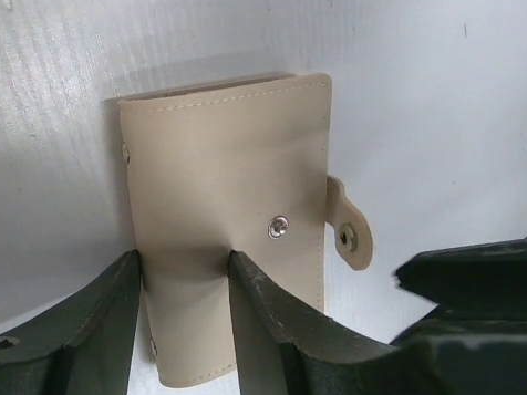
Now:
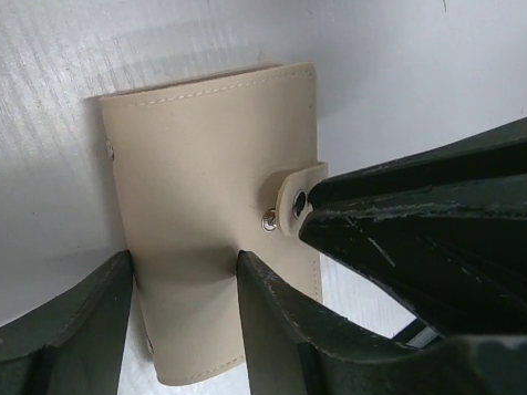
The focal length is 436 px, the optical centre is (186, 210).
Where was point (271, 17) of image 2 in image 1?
[318, 30]
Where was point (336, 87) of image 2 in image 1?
[367, 101]
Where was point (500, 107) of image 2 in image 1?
[505, 131]
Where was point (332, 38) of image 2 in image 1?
[368, 54]
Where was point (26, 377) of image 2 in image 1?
on the gripper
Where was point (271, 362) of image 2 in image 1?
on the gripper
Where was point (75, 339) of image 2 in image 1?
on the gripper
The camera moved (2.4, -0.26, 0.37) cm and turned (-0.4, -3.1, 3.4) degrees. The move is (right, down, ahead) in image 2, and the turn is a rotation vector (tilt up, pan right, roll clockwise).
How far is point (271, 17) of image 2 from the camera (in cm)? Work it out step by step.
In image 1: (318, 30)
Lens distortion: small
Corrected for the turn = (318, 30) rotated by (0.4, 3.1, -3.4) degrees = (333, 15)
Disparity in x = 333 - 271 = 62 px
Pixels from centre = 333 - 186 = 147 px
Depth = (focal length * move right - pixels from centre * move ahead) / disparity = (436 * 2.4 - 147 * 0.37) / 62 = (1046.4 - 54.39) / 62 = 992.01 / 62 = 16.0 cm
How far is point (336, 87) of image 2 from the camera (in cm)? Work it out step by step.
In image 1: (367, 101)
Lens distortion: small
Corrected for the turn = (367, 101) rotated by (0.4, 3.1, -3.4) degrees = (389, 84)
Disparity in x = 389 - 336 = 53 px
Pixels from centre = 389 - 186 = 203 px
Depth = (focal length * move right - pixels from centre * move ahead) / disparity = (436 * 2.4 - 203 * 0.37) / 53 = (1046.4 - 75.11) / 53 = 971.29 / 53 = 18.3 cm
